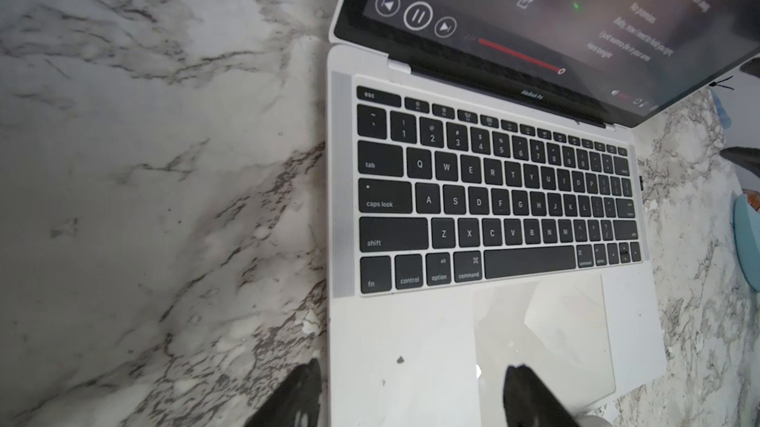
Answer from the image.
Give me the side offset to the silver laptop, measured from the fingertips.
[A] left 0.06 m
[B] right 0.06 m
-> B
In the direction the gripper is pointing, how far off is the silver laptop?
[A] 0.13 m
[B] 0.06 m
[C] 0.09 m
-> A
In the end effector frame, what up/down move lines me up with the silver laptop?
[A] down 0.09 m
[B] up 0.09 m
-> B
